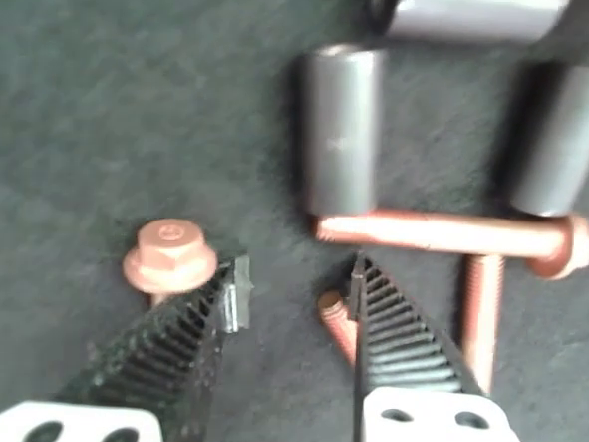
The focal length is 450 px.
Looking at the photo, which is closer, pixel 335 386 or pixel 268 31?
pixel 268 31

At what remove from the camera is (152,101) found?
0.110 m

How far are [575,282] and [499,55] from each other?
0.077 meters

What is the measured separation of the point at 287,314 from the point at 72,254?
66 millimetres

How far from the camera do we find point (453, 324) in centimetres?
15.4

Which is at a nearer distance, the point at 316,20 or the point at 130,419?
the point at 130,419

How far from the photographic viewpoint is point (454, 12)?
0.096m

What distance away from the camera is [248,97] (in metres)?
0.112

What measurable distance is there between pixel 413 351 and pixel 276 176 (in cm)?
5.6

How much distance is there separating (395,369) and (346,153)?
0.049m

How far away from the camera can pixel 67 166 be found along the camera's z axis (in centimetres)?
11.6

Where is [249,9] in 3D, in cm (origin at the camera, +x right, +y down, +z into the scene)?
(-1.0, -4.8, 10.3)

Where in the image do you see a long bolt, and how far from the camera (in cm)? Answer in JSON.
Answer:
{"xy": [446, 233], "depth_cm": 12.6}

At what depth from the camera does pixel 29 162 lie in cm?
11.5

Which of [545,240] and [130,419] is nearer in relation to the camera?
[130,419]

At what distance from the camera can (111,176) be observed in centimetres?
11.8

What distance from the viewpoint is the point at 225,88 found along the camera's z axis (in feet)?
0.361

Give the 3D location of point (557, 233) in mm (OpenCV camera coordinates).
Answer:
(72, 4, 129)
